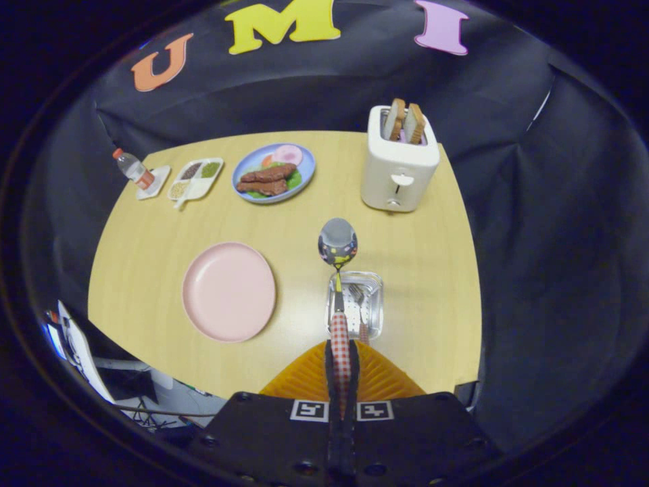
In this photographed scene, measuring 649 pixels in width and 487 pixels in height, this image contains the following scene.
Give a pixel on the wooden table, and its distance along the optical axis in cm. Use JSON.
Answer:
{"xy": [434, 270], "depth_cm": 37.5}

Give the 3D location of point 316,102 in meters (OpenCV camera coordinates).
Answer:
(-0.039, -0.509, 0.546)

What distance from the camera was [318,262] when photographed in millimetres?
399

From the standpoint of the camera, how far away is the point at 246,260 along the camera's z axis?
400mm

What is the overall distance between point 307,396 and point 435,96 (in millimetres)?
787

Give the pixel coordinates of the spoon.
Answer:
(337, 243)

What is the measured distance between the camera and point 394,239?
1.360 ft

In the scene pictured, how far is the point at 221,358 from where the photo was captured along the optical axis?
12.31 inches

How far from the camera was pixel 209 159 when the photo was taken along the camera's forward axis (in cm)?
53.5

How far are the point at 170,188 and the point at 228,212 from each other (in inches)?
11.24

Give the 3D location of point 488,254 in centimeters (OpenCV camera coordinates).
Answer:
(66.3, 5.0, 70.2)

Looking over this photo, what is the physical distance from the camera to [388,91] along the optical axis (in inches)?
18.72

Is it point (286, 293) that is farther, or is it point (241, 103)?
point (241, 103)

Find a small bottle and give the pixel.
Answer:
[134, 169]

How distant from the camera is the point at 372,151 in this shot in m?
0.308

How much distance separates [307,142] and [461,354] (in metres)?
0.689

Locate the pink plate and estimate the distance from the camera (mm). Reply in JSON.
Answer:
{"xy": [228, 291], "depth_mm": 376}

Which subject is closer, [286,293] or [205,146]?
[286,293]

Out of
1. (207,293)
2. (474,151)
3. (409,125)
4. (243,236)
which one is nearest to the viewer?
(409,125)

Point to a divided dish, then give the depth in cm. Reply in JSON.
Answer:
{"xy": [196, 178], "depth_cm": 50.0}

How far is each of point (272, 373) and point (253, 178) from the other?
45.5 centimetres

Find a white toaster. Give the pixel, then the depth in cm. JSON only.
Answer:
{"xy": [399, 162], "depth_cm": 30.0}

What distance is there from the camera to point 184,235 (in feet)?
1.465
